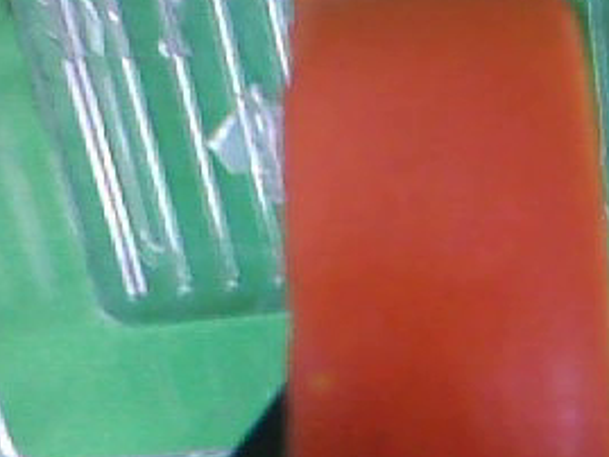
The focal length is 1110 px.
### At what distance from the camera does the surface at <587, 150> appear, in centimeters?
The surface at <587, 150> sits about 6.4 cm away.

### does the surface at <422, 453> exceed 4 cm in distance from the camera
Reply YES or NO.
YES

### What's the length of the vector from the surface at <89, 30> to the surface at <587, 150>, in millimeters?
About 187 mm, straight-line.

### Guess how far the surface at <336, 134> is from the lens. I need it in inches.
The depth is 2.5 in.

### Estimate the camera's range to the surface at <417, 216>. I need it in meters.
Roughly 0.062 m.

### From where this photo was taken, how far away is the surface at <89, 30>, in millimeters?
Roughly 237 mm from the viewpoint.

